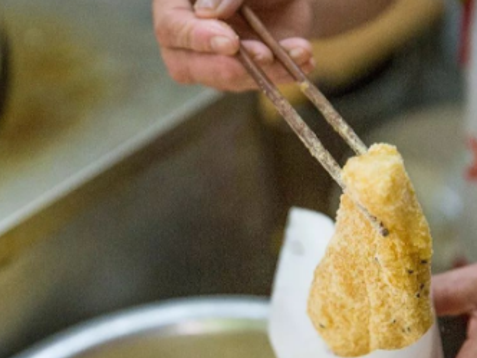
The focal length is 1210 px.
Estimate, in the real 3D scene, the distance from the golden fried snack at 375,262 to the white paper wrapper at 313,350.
103 millimetres
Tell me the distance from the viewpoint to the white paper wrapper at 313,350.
731 millimetres
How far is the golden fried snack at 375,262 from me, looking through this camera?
647 millimetres
